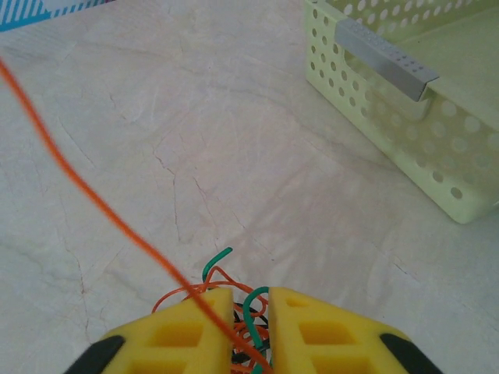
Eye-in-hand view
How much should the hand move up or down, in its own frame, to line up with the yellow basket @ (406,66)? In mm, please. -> It's 59 millimetres up.
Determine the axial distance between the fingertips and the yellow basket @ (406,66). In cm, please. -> About 11.4 centimetres.
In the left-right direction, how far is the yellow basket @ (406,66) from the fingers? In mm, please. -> My estimate is 87 millimetres to the right.
